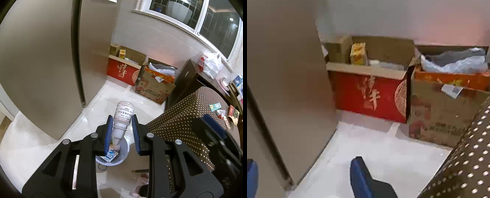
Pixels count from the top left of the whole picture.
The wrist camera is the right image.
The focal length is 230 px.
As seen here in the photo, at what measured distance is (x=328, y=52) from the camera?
1.221 meters

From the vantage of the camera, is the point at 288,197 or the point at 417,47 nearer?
the point at 288,197

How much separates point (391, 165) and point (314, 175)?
1.199 ft

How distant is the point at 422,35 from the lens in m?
1.166

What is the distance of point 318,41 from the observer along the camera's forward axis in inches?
37.81

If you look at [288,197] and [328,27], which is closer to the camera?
[288,197]

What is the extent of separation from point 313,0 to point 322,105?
652mm

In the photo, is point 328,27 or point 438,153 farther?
point 328,27

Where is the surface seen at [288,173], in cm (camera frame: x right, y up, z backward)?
(-33.1, -31.9, -89.0)

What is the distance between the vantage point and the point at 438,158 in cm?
105.2

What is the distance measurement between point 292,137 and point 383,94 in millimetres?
534

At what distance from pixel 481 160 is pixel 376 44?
1143 mm

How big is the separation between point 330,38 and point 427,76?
59.8 centimetres

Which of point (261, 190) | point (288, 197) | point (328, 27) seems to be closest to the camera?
point (261, 190)

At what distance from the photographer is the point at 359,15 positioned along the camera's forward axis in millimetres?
1239

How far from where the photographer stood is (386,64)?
4.283 ft

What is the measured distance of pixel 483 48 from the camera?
35.03 inches

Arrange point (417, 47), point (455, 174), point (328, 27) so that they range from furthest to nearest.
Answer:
point (328, 27)
point (417, 47)
point (455, 174)

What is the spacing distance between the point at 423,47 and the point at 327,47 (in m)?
0.518

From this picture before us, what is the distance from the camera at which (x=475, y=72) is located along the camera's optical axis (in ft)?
2.987

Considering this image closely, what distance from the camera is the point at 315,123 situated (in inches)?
40.64

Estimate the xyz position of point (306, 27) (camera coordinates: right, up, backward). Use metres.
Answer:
(-0.239, 0.289, -0.861)

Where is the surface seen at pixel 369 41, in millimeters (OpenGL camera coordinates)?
(12, 323, -1286)
